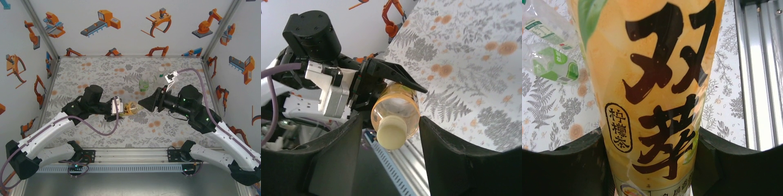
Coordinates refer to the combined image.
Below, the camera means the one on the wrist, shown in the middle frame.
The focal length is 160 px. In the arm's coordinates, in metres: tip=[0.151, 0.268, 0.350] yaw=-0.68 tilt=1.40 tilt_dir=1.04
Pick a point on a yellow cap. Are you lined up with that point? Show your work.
Yellow cap: at (391, 132)
Where the gripper would land if it went straight down: (398, 120)
Error right in the picture: about -0.007 m
Error up in the picture: about -0.010 m
Picture right, in the arm's axes = (cos(yaw), sin(yaw)) = (cos(-0.68), sin(-0.68)) = (0.778, -0.629)
Picture up, in the arm's axes = (-sin(yaw), cos(yaw)) = (0.629, 0.778)
Move = error right * picture right + error up * picture up = -0.007 * (0.778, -0.629) + (-0.010) * (0.629, 0.778) = (-0.012, -0.003) m
New position = tip + move = (0.151, 0.268) + (-0.012, -0.003) = (0.139, 0.265) m
Distance to move = sqrt((-0.012)^2 + (-0.003)^2) = 0.012 m
Lined up (within 0.02 m)? 0.012 < 0.02, so yes
